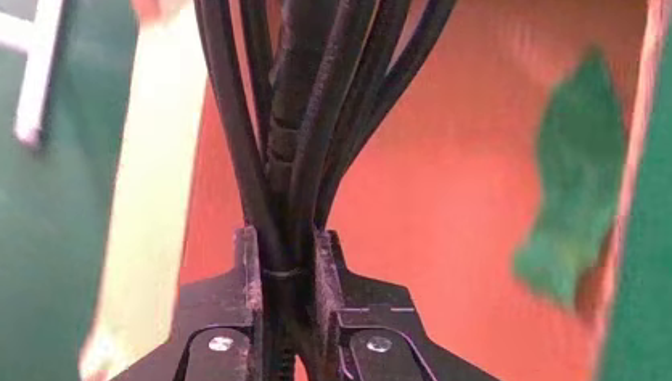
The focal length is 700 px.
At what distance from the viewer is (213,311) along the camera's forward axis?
0.423ft

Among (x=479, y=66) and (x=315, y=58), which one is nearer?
(x=315, y=58)

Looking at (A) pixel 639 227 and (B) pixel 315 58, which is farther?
(A) pixel 639 227

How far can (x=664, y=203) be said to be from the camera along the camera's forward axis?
0.269m

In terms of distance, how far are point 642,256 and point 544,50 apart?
9.0cm

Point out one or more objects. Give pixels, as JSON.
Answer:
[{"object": "thick black rubbery power cord", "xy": [319, 65]}]

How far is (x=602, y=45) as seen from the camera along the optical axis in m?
0.289

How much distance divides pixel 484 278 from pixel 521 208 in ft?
0.108

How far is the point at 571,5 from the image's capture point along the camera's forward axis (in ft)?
0.972

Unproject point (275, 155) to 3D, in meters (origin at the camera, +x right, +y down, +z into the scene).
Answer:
(-0.014, -0.007, 0.153)

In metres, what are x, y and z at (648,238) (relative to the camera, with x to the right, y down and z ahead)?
(0.113, 0.018, 0.271)

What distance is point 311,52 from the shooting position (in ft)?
0.482

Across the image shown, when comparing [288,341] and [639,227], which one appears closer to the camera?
[288,341]

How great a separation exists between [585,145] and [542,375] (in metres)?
0.093

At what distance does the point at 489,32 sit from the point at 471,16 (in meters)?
0.012

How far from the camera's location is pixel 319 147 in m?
0.149

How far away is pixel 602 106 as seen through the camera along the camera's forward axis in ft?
0.940

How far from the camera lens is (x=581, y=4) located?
29.4 cm
